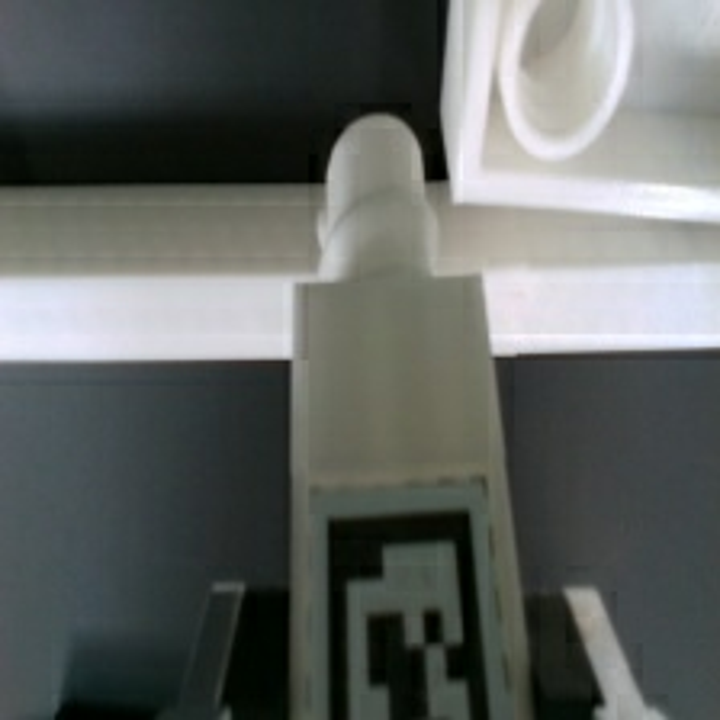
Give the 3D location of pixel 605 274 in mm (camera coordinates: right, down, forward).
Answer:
(75, -14, 159)

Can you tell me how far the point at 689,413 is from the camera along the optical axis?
22.7cm

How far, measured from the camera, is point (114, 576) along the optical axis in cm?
27.3

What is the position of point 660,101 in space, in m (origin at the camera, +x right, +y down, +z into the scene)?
(0.097, -0.047, 0.167)

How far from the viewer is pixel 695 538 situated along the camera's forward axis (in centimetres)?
26.3

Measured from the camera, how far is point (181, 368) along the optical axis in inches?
8.43

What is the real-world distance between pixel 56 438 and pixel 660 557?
30.1cm

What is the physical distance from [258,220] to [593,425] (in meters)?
0.157

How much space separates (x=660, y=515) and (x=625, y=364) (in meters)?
0.070

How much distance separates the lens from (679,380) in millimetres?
220

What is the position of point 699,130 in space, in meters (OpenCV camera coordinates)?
(0.109, -0.041, 0.165)

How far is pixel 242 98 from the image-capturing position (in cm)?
16.8

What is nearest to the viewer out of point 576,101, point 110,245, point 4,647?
point 576,101

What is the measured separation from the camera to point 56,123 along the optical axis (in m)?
0.170

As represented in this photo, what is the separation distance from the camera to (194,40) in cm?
16.0

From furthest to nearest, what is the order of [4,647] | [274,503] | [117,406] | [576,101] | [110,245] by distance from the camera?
1. [4,647]
2. [274,503]
3. [117,406]
4. [110,245]
5. [576,101]

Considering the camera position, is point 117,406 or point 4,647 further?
point 4,647

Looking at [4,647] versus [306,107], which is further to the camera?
[4,647]

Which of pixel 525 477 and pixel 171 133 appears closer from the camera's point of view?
pixel 171 133

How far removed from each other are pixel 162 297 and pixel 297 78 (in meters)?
0.058

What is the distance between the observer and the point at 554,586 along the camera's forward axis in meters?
0.280

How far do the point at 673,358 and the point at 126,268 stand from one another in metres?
0.212

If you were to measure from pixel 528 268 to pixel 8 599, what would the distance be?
0.957 feet
